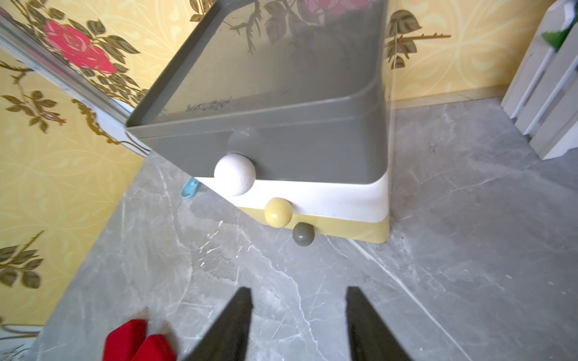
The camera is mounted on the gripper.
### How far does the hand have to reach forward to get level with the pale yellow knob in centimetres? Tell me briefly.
Something like 10.4 centimeters.

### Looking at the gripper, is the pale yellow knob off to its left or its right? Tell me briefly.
Left!

